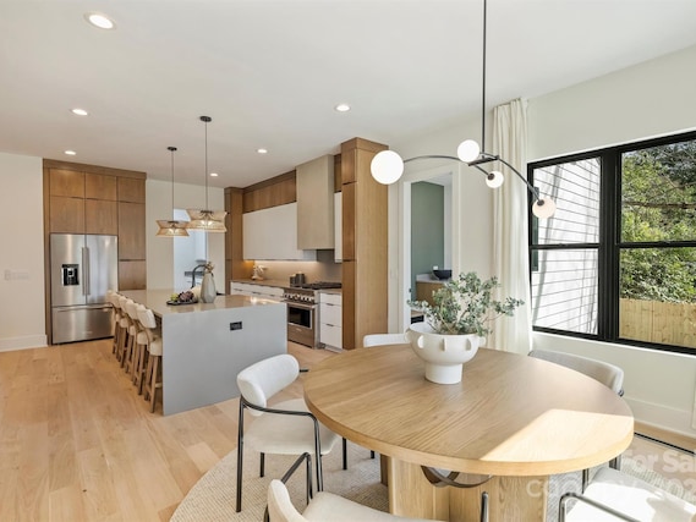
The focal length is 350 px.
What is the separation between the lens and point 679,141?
2.65 m

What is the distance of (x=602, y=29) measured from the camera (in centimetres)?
231

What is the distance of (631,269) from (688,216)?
21.1 inches

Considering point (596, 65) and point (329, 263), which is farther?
point (329, 263)

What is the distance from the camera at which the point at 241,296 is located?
4.43m

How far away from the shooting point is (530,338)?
10.7 ft

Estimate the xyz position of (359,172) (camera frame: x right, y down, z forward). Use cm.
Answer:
(14, -113, 446)

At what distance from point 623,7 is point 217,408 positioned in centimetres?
423

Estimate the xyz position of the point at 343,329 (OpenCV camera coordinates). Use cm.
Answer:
(-6, 91, 458)

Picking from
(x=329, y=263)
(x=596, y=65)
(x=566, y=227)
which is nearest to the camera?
(x=596, y=65)

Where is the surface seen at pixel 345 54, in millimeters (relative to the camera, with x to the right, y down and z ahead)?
(-18, -1544, 2590)

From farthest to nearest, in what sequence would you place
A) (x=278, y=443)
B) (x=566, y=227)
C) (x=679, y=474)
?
(x=566, y=227), (x=679, y=474), (x=278, y=443)

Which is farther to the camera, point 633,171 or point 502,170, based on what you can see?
point 502,170

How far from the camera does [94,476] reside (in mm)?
2164

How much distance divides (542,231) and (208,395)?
3.59m

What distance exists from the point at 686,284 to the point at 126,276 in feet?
24.1

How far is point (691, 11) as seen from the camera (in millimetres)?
2147

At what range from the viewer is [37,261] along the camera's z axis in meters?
5.33

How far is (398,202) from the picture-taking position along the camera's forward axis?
186 inches

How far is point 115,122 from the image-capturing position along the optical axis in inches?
154

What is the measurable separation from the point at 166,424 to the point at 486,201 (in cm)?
365

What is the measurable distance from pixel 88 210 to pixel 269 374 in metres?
5.61
